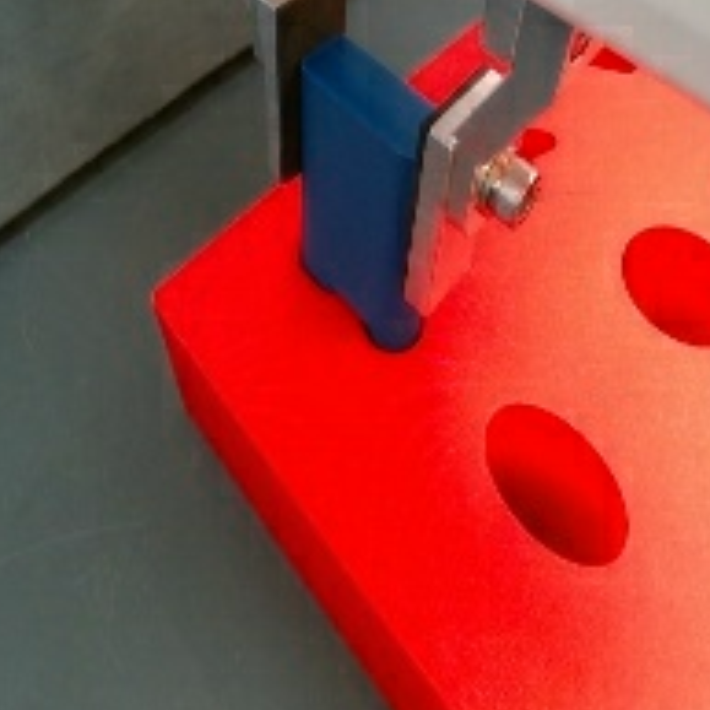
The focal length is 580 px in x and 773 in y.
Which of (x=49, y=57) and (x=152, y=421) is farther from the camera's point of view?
(x=49, y=57)

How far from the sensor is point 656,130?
205 millimetres

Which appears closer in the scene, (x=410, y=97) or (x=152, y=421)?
(x=410, y=97)

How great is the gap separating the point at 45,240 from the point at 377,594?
19.7 centimetres

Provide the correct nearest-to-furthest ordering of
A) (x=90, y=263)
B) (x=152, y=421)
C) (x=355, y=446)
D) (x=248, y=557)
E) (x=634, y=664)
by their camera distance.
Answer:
(x=634, y=664), (x=355, y=446), (x=248, y=557), (x=152, y=421), (x=90, y=263)

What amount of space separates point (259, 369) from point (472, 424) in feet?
0.193

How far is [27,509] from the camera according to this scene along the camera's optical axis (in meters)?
0.192

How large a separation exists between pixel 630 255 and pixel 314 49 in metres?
0.114

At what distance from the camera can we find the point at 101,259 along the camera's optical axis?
0.793ft

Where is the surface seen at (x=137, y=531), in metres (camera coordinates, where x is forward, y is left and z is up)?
(0.189, 0.072, -0.044)

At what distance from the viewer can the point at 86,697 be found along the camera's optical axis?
0.549 feet

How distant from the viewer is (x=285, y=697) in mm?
169

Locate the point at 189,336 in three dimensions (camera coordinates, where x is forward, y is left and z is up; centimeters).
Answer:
(16.5, 4.8, 0.4)

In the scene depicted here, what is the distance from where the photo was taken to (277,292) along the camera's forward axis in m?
0.172

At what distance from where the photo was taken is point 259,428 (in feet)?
0.499

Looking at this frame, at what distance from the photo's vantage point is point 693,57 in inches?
2.44

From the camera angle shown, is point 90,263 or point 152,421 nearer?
point 152,421

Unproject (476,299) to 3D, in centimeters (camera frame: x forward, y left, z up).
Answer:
(17.1, -3.5, 1.2)

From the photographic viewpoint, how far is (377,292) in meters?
0.151

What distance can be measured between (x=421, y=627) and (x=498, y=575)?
20 millimetres

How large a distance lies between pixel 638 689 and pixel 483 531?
39mm

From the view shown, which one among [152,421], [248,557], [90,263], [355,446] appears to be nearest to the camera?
[355,446]

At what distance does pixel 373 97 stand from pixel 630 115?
0.123 meters
